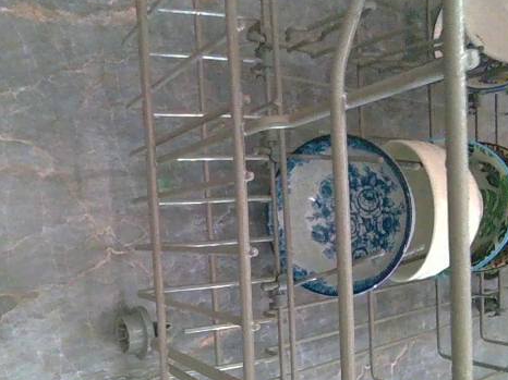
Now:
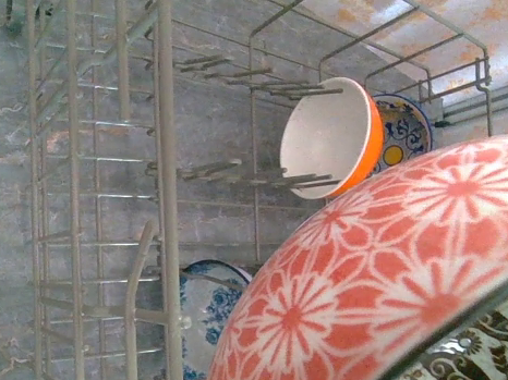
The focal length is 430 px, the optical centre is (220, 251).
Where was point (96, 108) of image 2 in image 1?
out of view
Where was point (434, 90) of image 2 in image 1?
out of view
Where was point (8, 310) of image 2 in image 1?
[101, 195]
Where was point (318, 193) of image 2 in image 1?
hidden
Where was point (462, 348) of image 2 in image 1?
out of view
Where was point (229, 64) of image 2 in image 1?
out of view
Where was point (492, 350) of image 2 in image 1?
out of view
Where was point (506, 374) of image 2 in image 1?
out of view
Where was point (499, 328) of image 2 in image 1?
out of view
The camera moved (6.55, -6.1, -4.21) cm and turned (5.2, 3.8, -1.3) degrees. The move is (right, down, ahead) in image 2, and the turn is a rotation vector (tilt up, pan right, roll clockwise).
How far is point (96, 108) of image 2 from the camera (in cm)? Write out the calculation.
Same point in image 1: out of view, so can't triangulate
Estimated depth ≈ 38.2 cm
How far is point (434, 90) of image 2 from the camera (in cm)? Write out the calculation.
Same point in image 1: out of view, so can't triangulate
Estimated depth ≈ 75.1 cm
